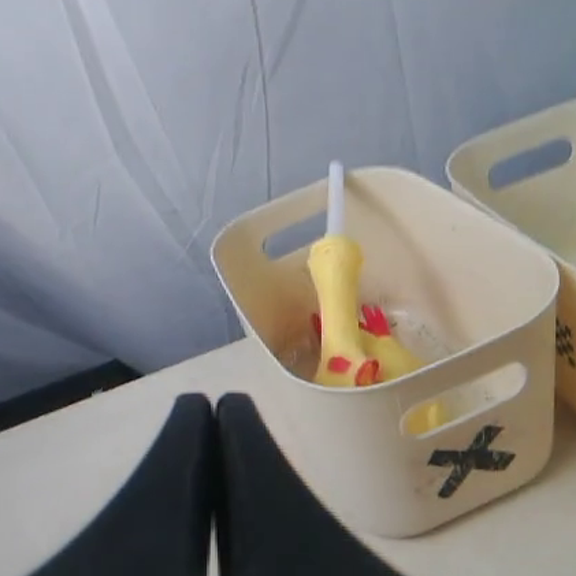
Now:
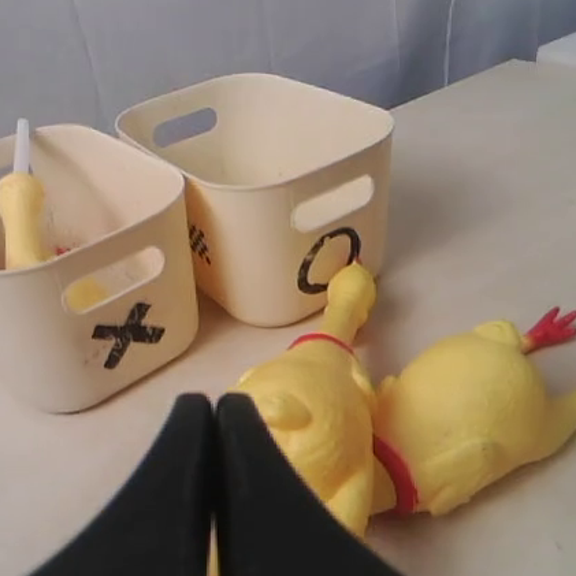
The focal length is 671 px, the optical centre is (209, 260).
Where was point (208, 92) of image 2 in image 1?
[563, 118]
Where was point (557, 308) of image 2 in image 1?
out of view
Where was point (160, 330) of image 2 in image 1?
[509, 456]
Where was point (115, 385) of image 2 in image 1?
[449, 513]
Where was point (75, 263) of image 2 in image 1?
[421, 383]
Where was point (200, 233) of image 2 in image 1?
[565, 329]
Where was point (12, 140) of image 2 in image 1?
[324, 187]
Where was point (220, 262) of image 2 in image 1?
out of view
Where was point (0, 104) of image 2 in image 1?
[304, 132]
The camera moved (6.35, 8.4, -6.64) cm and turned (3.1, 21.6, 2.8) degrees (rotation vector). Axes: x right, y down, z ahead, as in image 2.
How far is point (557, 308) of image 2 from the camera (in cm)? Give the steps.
Same point in image 1: out of view, so can't triangulate
Estimated depth ≈ 51.8 cm
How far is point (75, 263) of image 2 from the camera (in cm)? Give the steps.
Same point in image 1: (421, 383)
Lens distortion: small
Without the rotation = (421, 383) rotated by (-3.1, -21.6, -2.8) degrees = (169, 411)
Disparity in y = 411 − 263 = 148 px
Pixels from centre = 411 − 260 = 151 px
Depth = (focal length × move down − pixels from centre × move ahead) ÷ disparity = (671 × 8.4 − 151 × (-6.64)) ÷ 148 = (5636.4 − (-1002.64)) ÷ 148 = 6639.04 ÷ 148 = 44.9 cm
